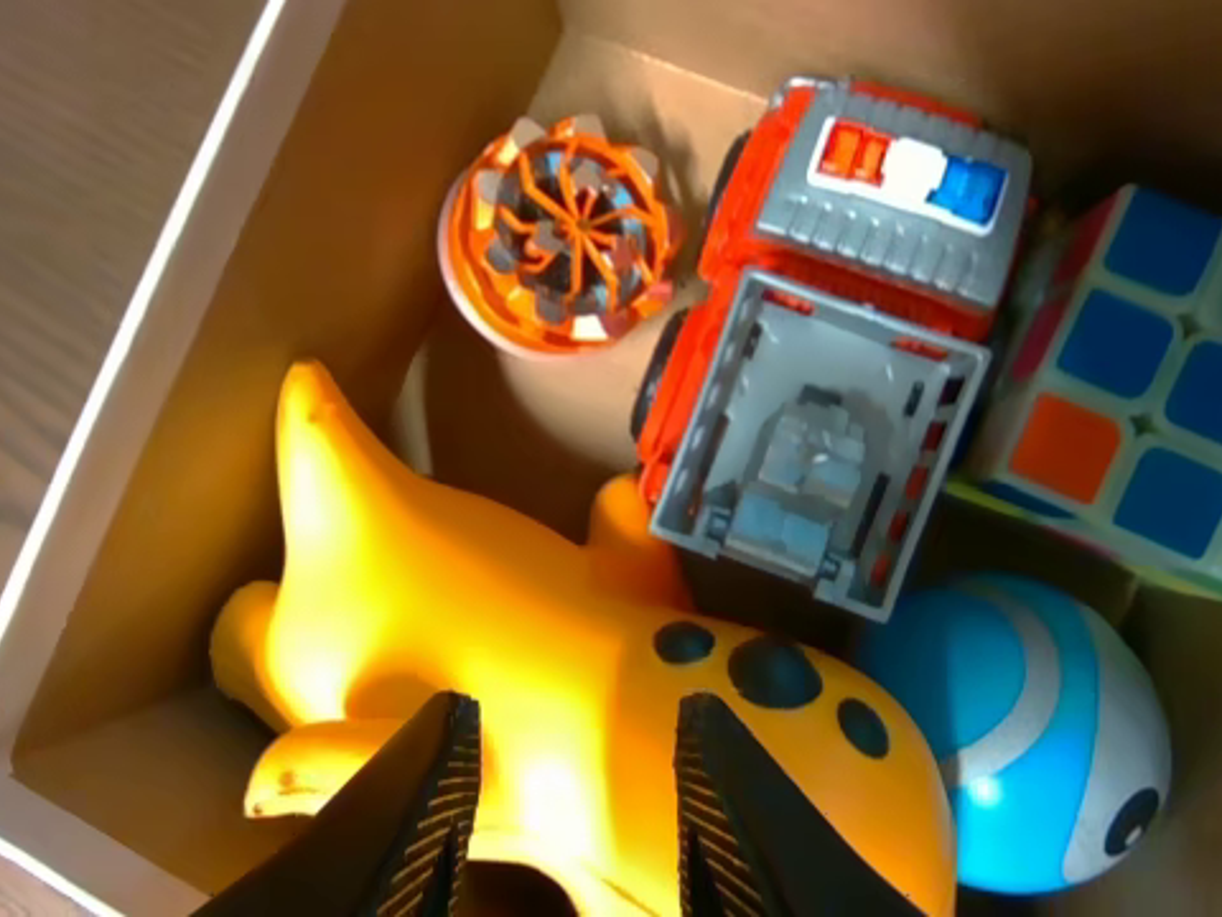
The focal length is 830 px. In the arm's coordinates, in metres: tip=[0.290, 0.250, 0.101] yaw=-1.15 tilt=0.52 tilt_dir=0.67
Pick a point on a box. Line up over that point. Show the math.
Box: pixel (184, 459)
Where the gripper would land: (602, 699)
Offset right in the image ≈ -0.070 m
Offset up in the image ≈ 0.038 m
Image right, in the arm's axes = (cos(yaw), sin(yaw)) = (cos(-1.15), sin(-1.15)) = (0.408, -0.913)
Image up, in the arm's axes = (-sin(yaw), cos(yaw)) = (0.913, 0.408)
Move = offset right × image right + offset up × image up = -0.070 × (0.408, -0.913) + 0.038 × (0.913, 0.408) = (0.006, 0.079) m
New position = tip + move = (0.290, 0.250) + (0.006, 0.079) = (0.296, 0.329) m
Length of the move = √(0.006² + 0.079²) = 0.079 m
Lined up before moving (within 0.02 m)? 0.079 ≥ 0.02, so no
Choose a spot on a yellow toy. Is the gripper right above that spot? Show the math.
Yellow toy: pixel (505, 612)
Where the gripper would land: (602, 699)
Offset right in the image ≈ -0.018 m
Offset up in the image ≈ 0.012 m
Image right, in the arm's axes = (cos(yaw), sin(yaw)) = (cos(-1.15), sin(-1.15)) = (0.408, -0.913)
Image up, in the arm's axes = (-sin(yaw), cos(yaw)) = (0.913, 0.408)
Move = offset right × image right + offset up × image up = -0.018 × (0.408, -0.913) + 0.012 × (0.913, 0.408) = (0.004, 0.021) m
New position = tip + move = (0.290, 0.250) + (0.004, 0.021) = (0.294, 0.271) m
Length of the move = √(0.004² + 0.021²) = 0.021 m
Lined up (within 0.02 m)? 0.021 ≥ 0.02, so no
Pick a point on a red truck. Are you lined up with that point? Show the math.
Red truck: pixel (836, 383)
Where the gripper would land: (602, 699)
Offset right in the image ≈ 0.036 m
Offset up in the image ≈ 0.049 m
Image right, in the arm's axes = (cos(yaw), sin(yaw)) = (cos(-1.15), sin(-1.15)) = (0.408, -0.913)
Image up, in the arm's axes = (-sin(yaw), cos(yaw)) = (0.913, 0.408)
Move = offset right × image right + offset up × image up = 0.036 × (0.408, -0.913) + 0.049 × (0.913, 0.408) = (0.059, -0.013) m
New position = tip + move = (0.290, 0.250) + (0.059, -0.013) = (0.349, 0.237) m
Length of the move = √(0.059² + (-0.013)²) = 0.060 m
Lined up (within 0.02 m)? 0.060 ≥ 0.02, so no
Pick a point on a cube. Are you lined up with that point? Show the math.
Cube: pixel (1205, 406)
Where the gripper would land: (602, 699)
Offset right in the image ≈ 0.098 m
Offset up in the image ≈ 0.047 m
Image right, in the arm's axes = (cos(yaw), sin(yaw)) = (cos(-1.15), sin(-1.15)) = (0.408, -0.913)
Image up, in the arm's axes = (-sin(yaw), cos(yaw)) = (0.913, 0.408)
Move = offset right × image right + offset up × image up = 0.098 × (0.408, -0.913) + 0.047 × (0.913, 0.408) = (0.083, -0.070) m
New position = tip + move = (0.290, 0.250) + (0.083, -0.070) = (0.373, 0.180) m
Length of the move = √(0.083² + (-0.070)²) = 0.109 m
Lined up (within 0.02 m)? 0.109 ≥ 0.02, so no
